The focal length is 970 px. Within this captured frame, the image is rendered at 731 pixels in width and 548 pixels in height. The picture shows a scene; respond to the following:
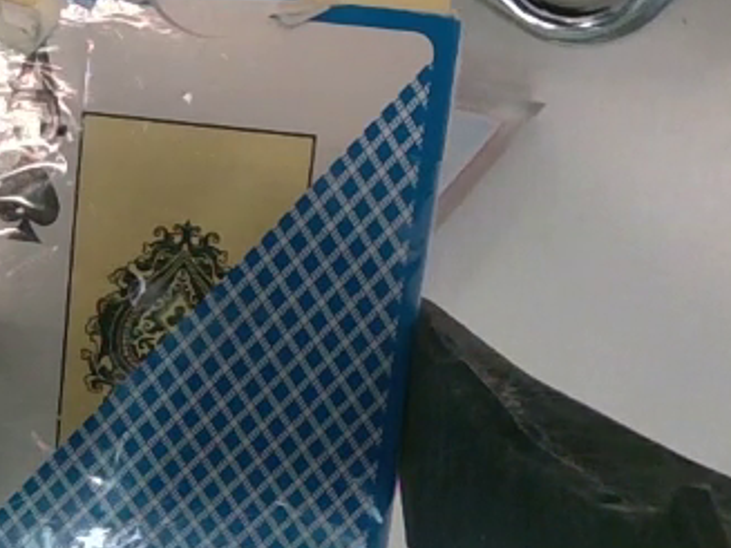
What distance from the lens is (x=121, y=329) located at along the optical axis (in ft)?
0.416

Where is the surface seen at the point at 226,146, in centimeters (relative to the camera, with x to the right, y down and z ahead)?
(-1.8, -1.7, 12.4)

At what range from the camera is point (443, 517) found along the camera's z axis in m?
0.119

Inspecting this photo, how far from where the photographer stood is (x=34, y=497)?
5.07 inches

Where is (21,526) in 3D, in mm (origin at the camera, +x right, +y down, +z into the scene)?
(-48, 35, 129)

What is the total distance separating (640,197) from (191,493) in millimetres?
135

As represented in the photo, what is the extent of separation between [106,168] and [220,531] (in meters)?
0.052

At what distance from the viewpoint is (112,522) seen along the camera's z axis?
0.131 m

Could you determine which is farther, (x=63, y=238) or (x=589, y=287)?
(x=589, y=287)

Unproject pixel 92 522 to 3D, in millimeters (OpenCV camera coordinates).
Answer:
(-38, 34, 131)

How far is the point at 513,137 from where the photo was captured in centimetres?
21.8

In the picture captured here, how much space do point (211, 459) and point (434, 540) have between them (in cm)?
3.1

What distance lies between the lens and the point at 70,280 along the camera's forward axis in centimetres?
12.5

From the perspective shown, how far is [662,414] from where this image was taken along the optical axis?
232mm

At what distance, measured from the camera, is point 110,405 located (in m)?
0.128

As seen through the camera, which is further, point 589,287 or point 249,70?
point 589,287

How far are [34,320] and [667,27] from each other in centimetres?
16.3

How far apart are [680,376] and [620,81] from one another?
6.7 cm

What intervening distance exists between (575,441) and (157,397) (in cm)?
5.7

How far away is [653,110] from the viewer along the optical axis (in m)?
0.227
